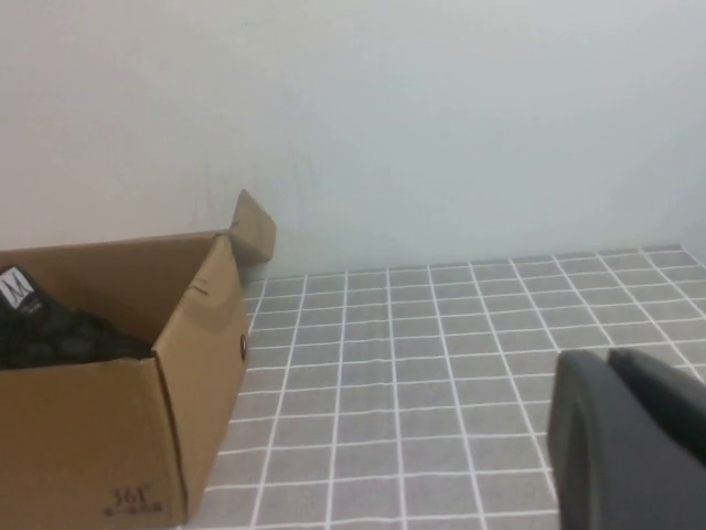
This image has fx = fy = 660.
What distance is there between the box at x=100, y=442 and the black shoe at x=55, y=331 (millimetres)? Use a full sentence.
The Euclidean distance from the box at x=100, y=442 to the black shoe at x=55, y=331 measures 178 millimetres.
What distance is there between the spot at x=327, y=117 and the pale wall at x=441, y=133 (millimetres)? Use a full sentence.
The Euclidean distance from the spot at x=327, y=117 to the pale wall at x=441, y=133 measures 126 millimetres.
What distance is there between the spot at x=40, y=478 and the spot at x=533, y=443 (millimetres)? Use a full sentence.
The Euclidean distance from the spot at x=40, y=478 to the spot at x=533, y=443 measures 326 millimetres.
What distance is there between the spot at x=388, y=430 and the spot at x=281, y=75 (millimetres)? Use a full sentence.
The Euclidean distance from the spot at x=388, y=430 to the spot at x=281, y=75 measures 396 millimetres.
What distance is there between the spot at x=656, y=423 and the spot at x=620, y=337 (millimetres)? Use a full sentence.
The Euclidean distance from the spot at x=656, y=423 to the spot at x=620, y=337 measures 552 millimetres.
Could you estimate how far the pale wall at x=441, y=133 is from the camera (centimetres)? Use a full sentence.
The distance from the camera to the pale wall at x=441, y=133 is 72.6 centimetres.
